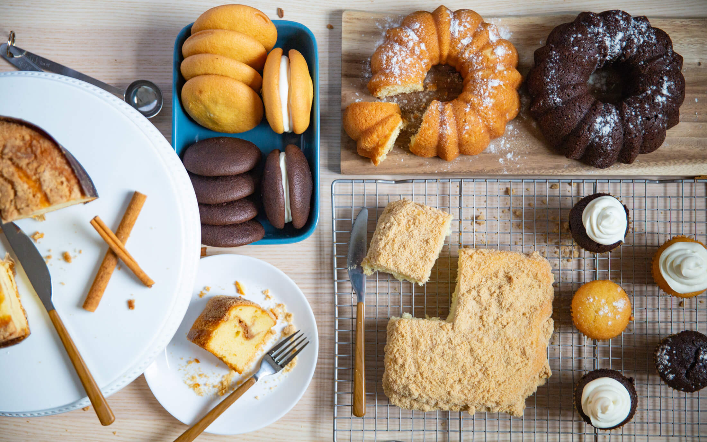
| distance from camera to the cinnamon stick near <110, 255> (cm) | 48.0 |
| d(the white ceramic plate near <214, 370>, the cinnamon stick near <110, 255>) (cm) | 20.8 |
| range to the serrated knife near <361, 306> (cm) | 60.9 |
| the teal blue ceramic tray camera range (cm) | 62.4 |
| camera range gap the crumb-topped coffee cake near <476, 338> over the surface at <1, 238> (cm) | 9.9 |
